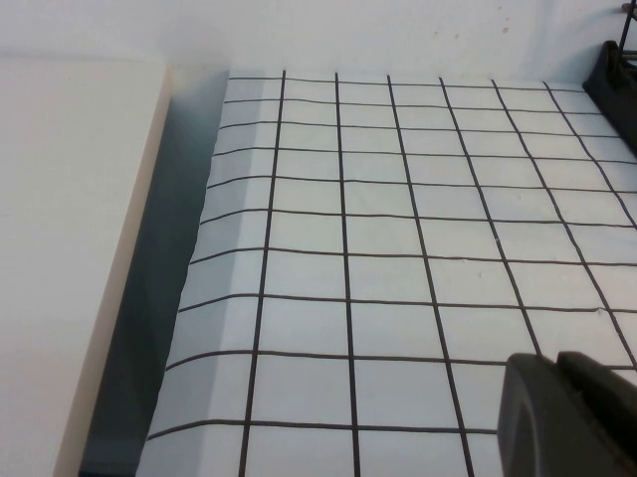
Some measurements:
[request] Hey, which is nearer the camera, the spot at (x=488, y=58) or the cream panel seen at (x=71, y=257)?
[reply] cream panel seen at (x=71, y=257)
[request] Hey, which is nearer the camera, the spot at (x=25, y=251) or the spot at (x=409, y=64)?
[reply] spot at (x=25, y=251)
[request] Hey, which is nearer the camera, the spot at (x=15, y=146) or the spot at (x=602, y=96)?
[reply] spot at (x=15, y=146)
